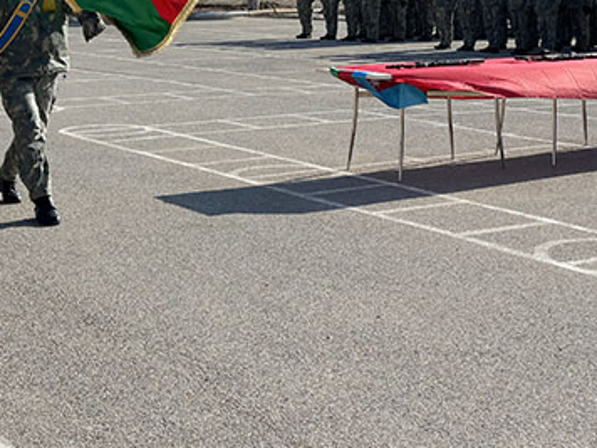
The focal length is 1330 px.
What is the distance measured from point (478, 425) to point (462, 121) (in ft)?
34.8

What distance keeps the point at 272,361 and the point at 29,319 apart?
1.45 metres

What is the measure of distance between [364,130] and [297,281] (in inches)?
294

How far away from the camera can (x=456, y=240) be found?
339 inches

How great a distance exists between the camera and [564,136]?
553 inches

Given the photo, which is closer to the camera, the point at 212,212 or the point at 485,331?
the point at 485,331

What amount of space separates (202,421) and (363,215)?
4.51 meters

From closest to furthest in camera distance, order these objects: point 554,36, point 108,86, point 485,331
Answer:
point 485,331
point 108,86
point 554,36

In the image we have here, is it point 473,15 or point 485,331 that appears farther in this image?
point 473,15

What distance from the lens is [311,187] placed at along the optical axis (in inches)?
428

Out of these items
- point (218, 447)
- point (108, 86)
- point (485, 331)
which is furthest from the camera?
point (108, 86)

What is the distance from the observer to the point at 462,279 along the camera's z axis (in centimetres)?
750

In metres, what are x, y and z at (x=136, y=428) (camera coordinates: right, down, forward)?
(-0.60, 0.76, 5.13)

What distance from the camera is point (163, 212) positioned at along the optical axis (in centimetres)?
971

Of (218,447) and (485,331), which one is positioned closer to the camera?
(218,447)

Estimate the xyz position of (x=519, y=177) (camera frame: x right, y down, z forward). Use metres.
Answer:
(1.88, -0.40, 11.29)

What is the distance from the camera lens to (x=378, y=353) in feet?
19.9

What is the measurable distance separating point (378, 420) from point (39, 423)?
1.28 meters

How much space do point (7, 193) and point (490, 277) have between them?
169 inches

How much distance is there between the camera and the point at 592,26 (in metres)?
27.9

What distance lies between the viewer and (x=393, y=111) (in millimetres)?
16618

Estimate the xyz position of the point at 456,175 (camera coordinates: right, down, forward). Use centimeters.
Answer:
(137, -42, 1146)

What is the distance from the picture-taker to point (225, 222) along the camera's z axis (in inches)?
365
